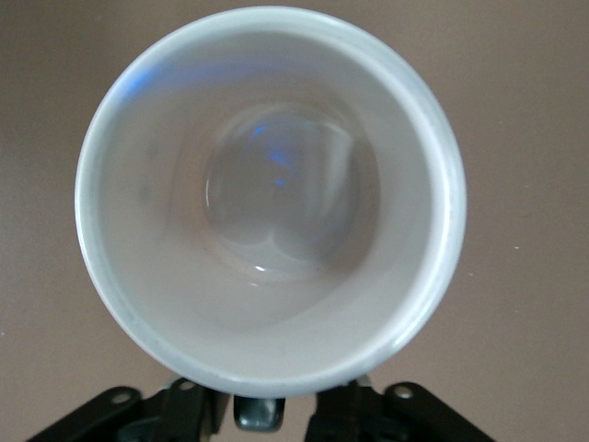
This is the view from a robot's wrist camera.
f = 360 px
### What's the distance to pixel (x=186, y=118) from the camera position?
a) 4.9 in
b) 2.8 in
a

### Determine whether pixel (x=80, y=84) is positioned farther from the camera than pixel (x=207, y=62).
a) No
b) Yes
b

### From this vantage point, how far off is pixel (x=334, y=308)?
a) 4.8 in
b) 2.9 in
a

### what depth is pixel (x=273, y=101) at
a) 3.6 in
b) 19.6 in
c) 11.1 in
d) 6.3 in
d

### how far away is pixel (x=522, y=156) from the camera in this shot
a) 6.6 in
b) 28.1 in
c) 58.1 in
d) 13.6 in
a

